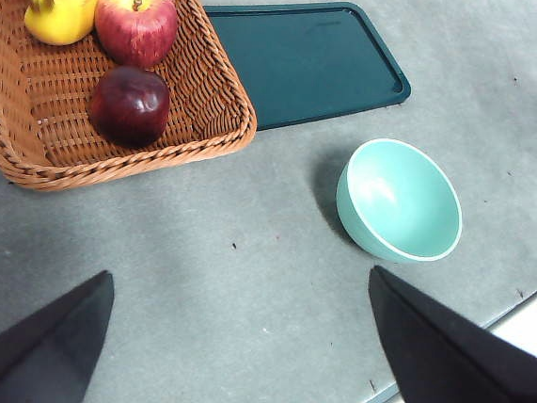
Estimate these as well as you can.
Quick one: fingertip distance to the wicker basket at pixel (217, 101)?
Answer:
The gap is 10.8 in.
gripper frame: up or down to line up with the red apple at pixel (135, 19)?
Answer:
Move the gripper up.
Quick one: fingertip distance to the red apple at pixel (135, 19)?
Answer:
The gap is 11.4 in.
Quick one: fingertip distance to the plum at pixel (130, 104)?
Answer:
The gap is 9.1 in.
